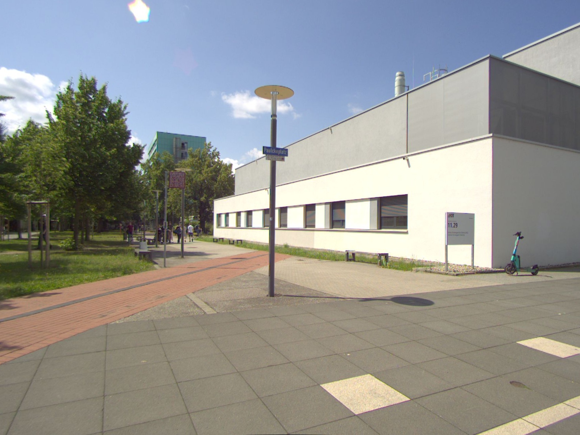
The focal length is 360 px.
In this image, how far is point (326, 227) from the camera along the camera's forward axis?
21017 mm

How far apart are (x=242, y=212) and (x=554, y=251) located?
2566cm

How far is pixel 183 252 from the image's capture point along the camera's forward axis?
18777 millimetres

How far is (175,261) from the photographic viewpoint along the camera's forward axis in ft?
46.2

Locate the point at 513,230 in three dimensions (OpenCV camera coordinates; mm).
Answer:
(7938, 456, 12687)

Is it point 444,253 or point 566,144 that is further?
point 566,144

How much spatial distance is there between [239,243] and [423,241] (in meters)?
16.2

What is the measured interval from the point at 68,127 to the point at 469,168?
17196 millimetres

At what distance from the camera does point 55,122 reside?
53.8ft

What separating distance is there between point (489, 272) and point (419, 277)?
2560mm

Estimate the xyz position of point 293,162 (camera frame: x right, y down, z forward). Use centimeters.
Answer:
(26, -435, 2971)

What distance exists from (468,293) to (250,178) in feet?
107

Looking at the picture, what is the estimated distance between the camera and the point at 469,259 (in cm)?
1170

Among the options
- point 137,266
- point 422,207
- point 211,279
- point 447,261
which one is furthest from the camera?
point 422,207

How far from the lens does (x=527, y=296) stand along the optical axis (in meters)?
7.33

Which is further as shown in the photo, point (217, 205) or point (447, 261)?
point (217, 205)

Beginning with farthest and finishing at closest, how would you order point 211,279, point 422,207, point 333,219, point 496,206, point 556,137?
point 333,219
point 556,137
point 422,207
point 496,206
point 211,279

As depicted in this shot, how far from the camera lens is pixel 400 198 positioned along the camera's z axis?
16030 mm

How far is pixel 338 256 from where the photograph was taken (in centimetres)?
1639

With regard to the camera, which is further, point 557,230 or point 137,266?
point 557,230

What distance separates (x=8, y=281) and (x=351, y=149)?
18483mm

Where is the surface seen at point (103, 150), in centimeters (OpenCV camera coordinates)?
(-971, -336, 1856)

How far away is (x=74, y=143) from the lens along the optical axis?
19651mm
